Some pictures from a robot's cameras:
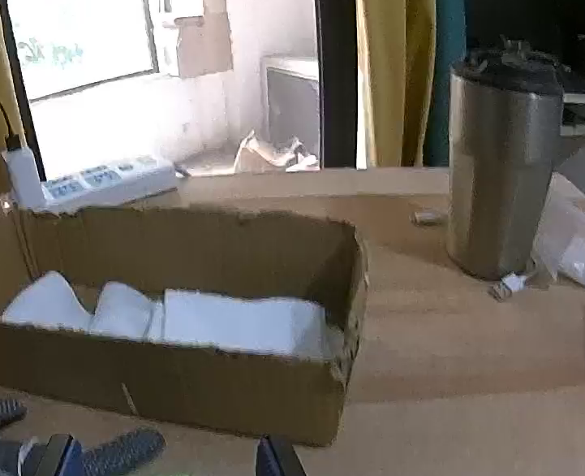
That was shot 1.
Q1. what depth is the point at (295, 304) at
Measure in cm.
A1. 30.7 cm.

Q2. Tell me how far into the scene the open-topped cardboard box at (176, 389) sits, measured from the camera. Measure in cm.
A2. 23.2 cm.

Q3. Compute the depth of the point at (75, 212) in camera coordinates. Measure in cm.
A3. 33.6 cm.

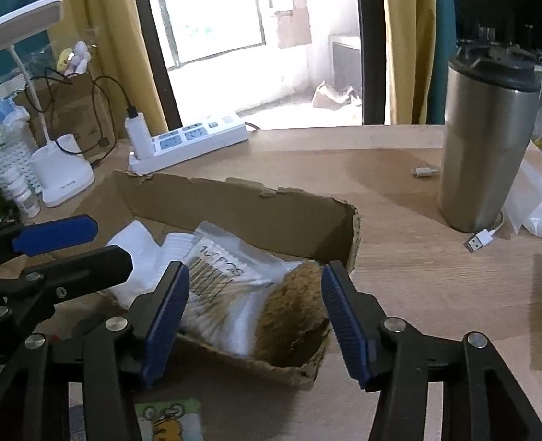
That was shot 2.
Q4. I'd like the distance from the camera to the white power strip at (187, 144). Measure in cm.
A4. 41.5 cm.

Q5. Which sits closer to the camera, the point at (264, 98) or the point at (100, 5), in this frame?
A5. The point at (100, 5).

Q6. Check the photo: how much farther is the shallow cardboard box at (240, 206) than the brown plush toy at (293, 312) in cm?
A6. 8.9 cm.

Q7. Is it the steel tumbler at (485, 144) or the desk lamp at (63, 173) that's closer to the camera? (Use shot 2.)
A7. The steel tumbler.

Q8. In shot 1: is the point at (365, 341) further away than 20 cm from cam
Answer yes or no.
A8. Yes.

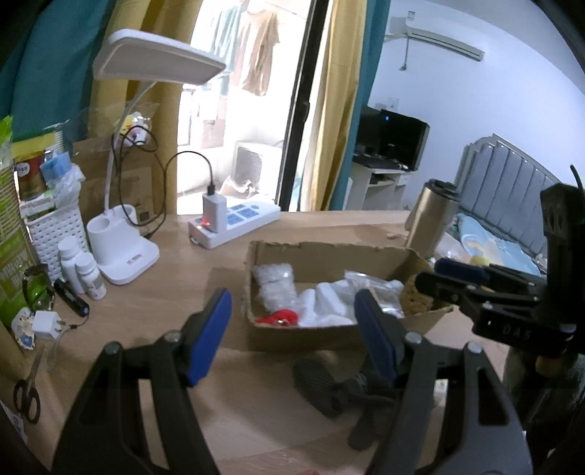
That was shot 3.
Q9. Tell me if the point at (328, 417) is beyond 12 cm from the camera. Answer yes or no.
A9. Yes.

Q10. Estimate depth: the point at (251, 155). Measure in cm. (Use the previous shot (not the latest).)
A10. 41.6 cm.

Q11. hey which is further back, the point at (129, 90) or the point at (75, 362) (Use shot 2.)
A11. The point at (129, 90).

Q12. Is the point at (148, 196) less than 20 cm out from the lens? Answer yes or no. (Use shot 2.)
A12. No.

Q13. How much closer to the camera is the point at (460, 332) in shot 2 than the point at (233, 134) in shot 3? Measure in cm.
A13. 213.2 cm.

